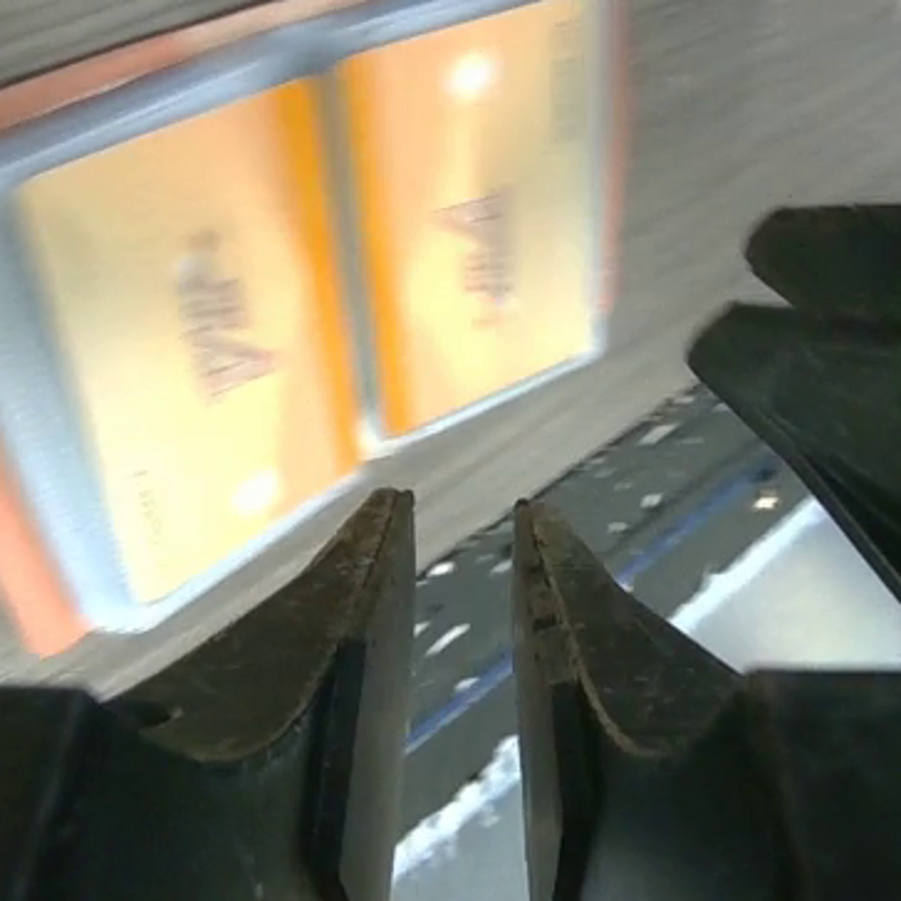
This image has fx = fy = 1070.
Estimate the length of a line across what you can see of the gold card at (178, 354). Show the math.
Actual span ≈ 5.1 cm
Endpoints: (69, 387), (339, 306)
Span in pixels = √((339 - 69)² + (387 - 306)²) = 282 px
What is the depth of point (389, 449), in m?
0.239
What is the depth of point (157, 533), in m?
0.193
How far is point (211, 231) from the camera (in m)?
0.172
